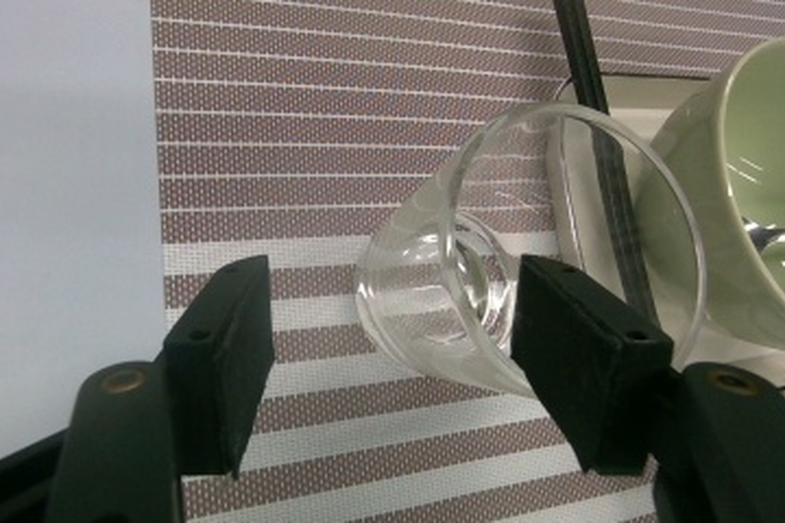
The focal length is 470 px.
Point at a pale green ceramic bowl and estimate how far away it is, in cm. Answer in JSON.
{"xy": [746, 157], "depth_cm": 21.3}
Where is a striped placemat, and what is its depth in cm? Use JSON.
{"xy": [325, 94], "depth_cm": 19.4}
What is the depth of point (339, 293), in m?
0.18
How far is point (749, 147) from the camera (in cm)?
21.2
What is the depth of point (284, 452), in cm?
16.2
